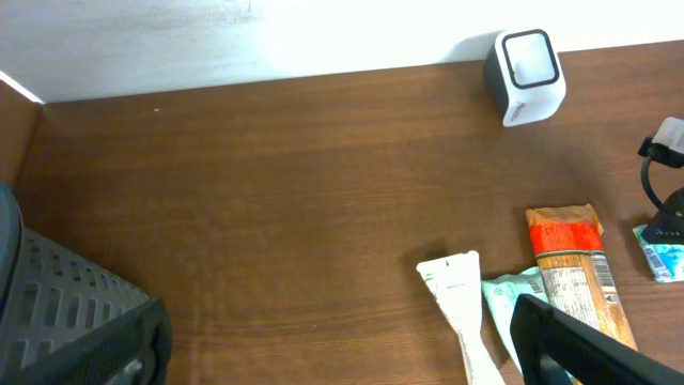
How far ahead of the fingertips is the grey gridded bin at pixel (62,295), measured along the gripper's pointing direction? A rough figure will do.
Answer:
14 cm
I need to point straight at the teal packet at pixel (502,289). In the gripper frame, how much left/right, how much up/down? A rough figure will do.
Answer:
Right by 20 cm, then down by 23 cm
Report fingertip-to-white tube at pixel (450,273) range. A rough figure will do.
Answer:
37 cm
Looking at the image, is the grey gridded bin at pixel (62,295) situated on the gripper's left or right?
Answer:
Left
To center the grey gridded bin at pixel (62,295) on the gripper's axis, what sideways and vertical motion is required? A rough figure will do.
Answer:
Left by 22 cm, then down by 12 cm
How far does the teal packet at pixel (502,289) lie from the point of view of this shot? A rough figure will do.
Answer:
43 cm
